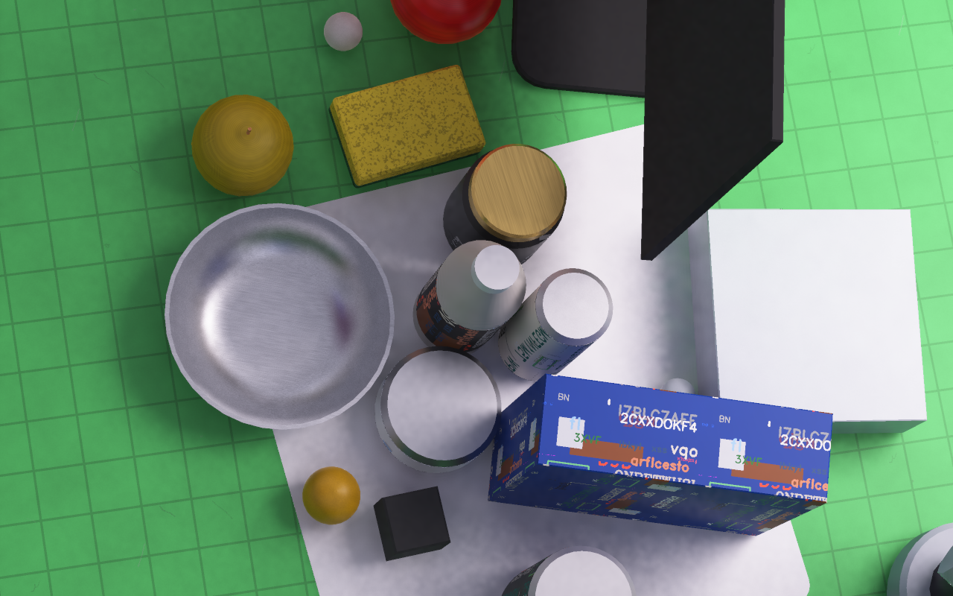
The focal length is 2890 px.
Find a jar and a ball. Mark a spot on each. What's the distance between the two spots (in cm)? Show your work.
Jar: pixel (508, 200), depth ~ 196.5 cm
Ball: pixel (342, 31), depth ~ 204.4 cm
Gap across the image ~ 16.9 cm
Depth gap = 204.4 - 196.5 = 7.9 cm
Straight-line distance = sqrt(gap across the image**2 + depth gap**2) = sqrt(16.9**2 + 7.9**2) = 18.7 cm
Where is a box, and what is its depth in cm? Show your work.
Pixel: (810, 313)
Opposite edges: (694, 328), (918, 313)
Size in the image = sqrt((918 - 694)**2 + (328 - 313)**2) = 225 px
Real size ~ 16.0 cm
Distance from the camera = focal length * real size / size in the image = 2890 * 16.0 / 225 = 205.5 cm
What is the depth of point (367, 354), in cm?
200.2
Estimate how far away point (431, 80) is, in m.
2.05
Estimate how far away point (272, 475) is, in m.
1.99
